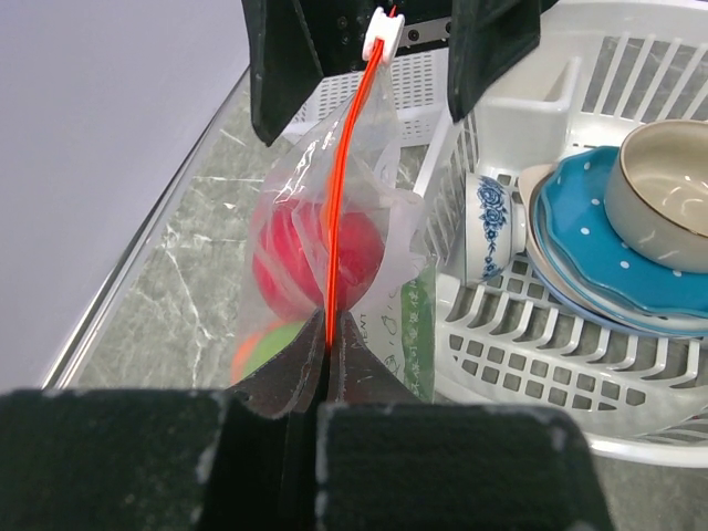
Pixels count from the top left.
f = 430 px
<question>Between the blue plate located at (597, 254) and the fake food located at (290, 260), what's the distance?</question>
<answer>About 33.1 centimeters.</answer>
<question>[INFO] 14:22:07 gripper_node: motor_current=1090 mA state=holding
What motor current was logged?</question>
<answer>1090 mA</answer>
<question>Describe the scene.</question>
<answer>A black gripper is holding a clear bag with an orange strip and a white slider, with red and green round items inside. To the right, a white rack holds a cup with blue flowers, stacked plates and a beige bowl or cup. They are over a grey marbled surface.</answer>
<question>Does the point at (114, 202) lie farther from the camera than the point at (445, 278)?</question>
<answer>Yes.</answer>
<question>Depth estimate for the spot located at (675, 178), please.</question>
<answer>About 42.0 centimeters.</answer>
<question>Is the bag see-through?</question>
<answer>Yes, the bag is clear enough to show what's inside.</answer>
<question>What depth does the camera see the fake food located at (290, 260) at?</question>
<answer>About 16.2 centimeters.</answer>
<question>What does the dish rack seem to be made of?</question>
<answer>It seems to be made of plastic.</answer>
